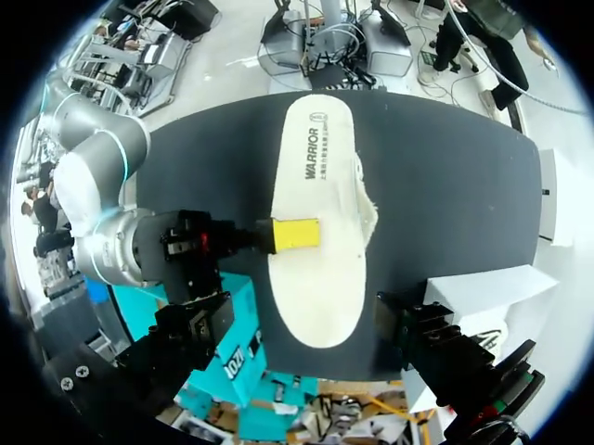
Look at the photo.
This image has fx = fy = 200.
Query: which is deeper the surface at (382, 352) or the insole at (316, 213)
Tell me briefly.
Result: Looks like the surface at (382, 352).
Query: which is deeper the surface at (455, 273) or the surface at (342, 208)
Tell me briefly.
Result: Looks like the surface at (455, 273).
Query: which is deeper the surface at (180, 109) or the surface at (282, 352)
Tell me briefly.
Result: Looks like the surface at (180, 109).
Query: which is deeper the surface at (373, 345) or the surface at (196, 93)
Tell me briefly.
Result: Looks like the surface at (196, 93).
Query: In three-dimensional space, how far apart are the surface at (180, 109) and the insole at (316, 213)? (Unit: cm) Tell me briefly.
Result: Around 168.9 centimetres, point to point.
